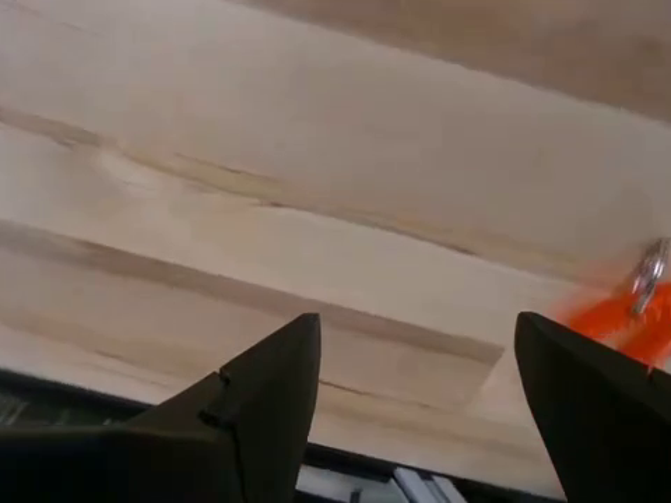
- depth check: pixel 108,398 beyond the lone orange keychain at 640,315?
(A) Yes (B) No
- A
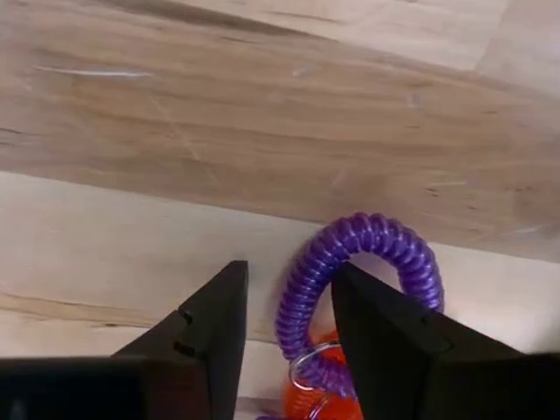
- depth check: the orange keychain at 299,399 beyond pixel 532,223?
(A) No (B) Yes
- B
